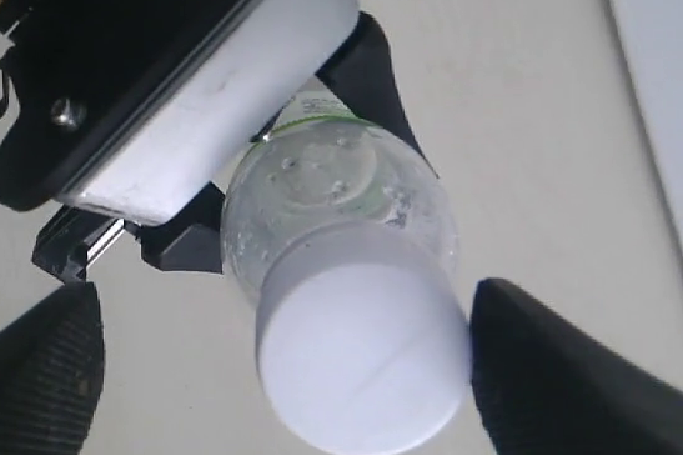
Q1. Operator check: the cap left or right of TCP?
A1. right

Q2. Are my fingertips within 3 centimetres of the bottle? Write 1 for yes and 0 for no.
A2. 1

